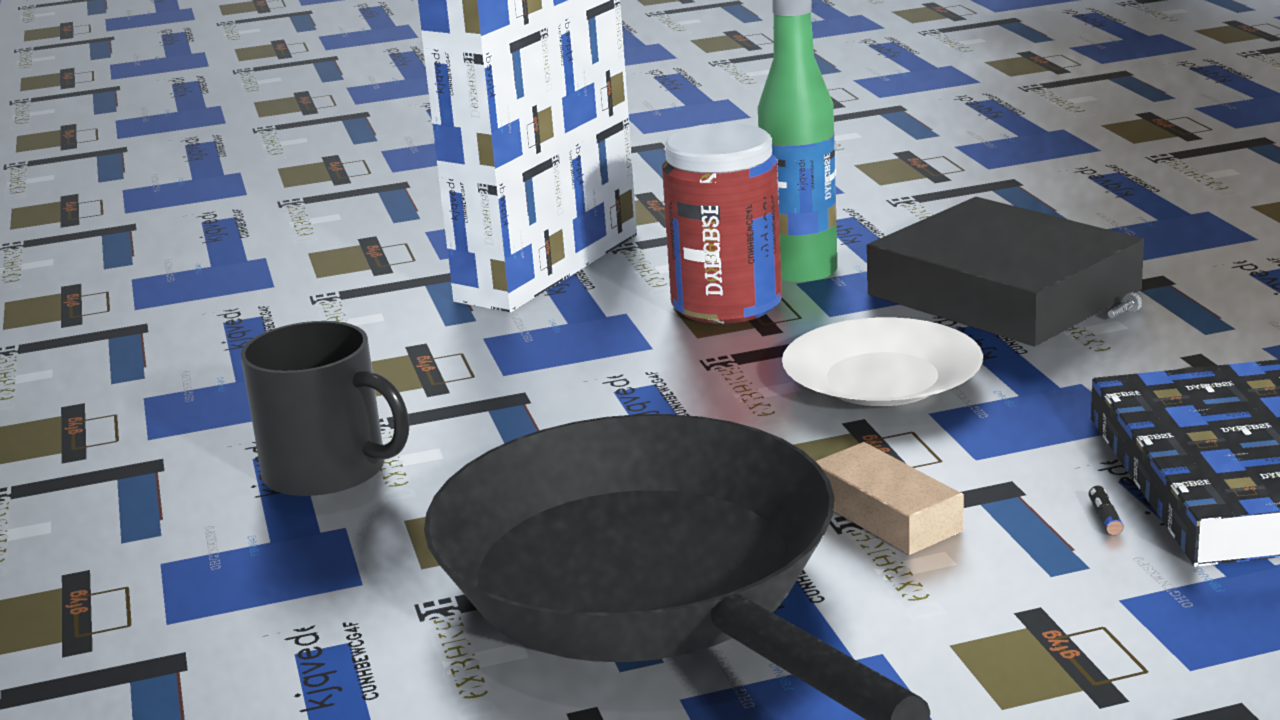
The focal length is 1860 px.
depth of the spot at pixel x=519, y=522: 115.9 cm
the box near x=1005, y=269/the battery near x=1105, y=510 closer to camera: the battery
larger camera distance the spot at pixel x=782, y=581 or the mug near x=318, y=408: the mug near x=318, y=408
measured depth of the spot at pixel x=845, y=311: 143.7 cm
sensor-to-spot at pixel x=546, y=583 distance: 109.1 cm
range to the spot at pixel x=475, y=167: 144.0 cm
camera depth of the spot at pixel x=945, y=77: 199.4 cm
